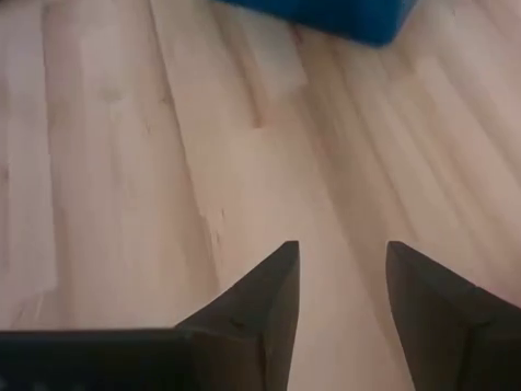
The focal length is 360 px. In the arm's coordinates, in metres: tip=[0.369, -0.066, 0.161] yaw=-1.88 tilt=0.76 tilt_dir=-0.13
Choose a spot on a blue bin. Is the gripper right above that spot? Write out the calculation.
Blue bin: pixel (365, 19)
Going straight down, the gripper lands at: (363, 307)
Gap right in the picture ≈ 0.014 m
Gap up in the picture ≈ 0.239 m
Picture right, in the arm's axes = (cos(yaw), sin(yaw)) = (cos(-1.88), sin(-1.88)) = (-0.304, -0.953)
Picture up, in the arm's axes = (-sin(yaw), cos(yaw)) = (0.953, -0.304)
Move = gap right × picture right + gap up × picture up = 0.014 × (-0.304, -0.953) + 0.239 × (0.953, -0.304) = (0.224, -0.086) m
Goal = tip + move = (0.369, -0.066) + (0.224, -0.086) = (0.593, -0.152) m
Length of the move = √(0.224² + (-0.086)²) = 0.240 m
Lined up (within 0.02 m)? 0.240 ≥ 0.02, so no
